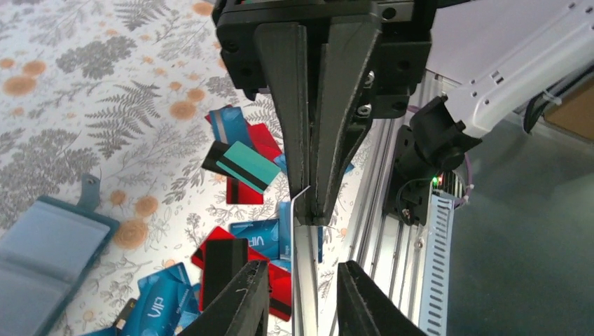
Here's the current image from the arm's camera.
The teal-blue card holder at pixel <43, 260>: less than 590 mm from camera? Reply YES or NO. YES.
What is the distance between the camera and the point at <141, 116>, in mm? 476
How far is the point at <424, 225> from where the picture was taken, in mm? 479
